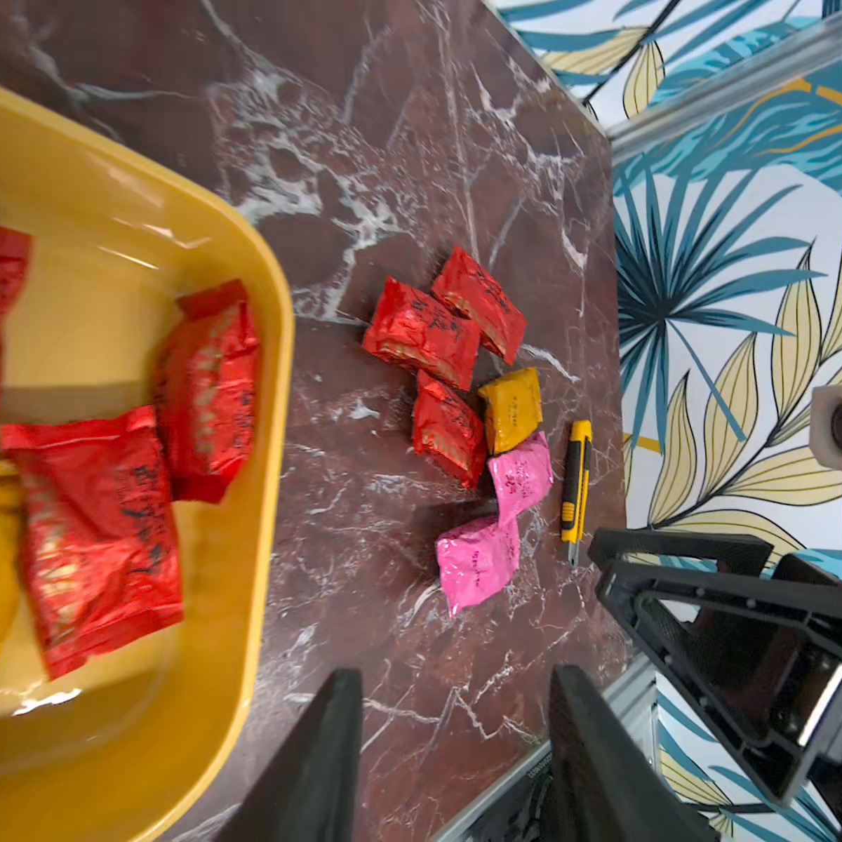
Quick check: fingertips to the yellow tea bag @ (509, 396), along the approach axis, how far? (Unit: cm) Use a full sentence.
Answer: The along-axis distance from the fingertips to the yellow tea bag @ (509, 396) works out to 31.1 cm.
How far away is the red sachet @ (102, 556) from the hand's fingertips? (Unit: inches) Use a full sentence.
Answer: The Euclidean distance from the gripper fingertips to the red sachet @ (102, 556) is 6.8 in.
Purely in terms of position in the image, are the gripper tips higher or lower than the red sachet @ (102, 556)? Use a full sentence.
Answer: The gripper tips are lower in the image.
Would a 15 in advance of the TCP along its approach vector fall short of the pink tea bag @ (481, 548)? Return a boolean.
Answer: false
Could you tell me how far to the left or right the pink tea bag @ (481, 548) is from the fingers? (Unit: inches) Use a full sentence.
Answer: The side-to-side move that centers the gripper on the pink tea bag @ (481, 548) is 0.9 in right.
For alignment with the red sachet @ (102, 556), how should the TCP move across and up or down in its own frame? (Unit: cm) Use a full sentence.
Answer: The in-plane displacement from the gripper axis to the red sachet @ (102, 556) amounts to 14.3 cm left and 4.5 cm down.
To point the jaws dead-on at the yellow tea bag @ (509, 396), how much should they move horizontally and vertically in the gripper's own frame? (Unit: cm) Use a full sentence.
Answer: To center the yellow tea bag @ (509, 396) on the tool axis, the gripper moves 4.9 cm right and 7.9 cm down.
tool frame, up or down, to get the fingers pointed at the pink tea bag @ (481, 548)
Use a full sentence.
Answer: For pointing at the pink tea bag @ (481, 548), the required vertical shift in the tool frame is down.
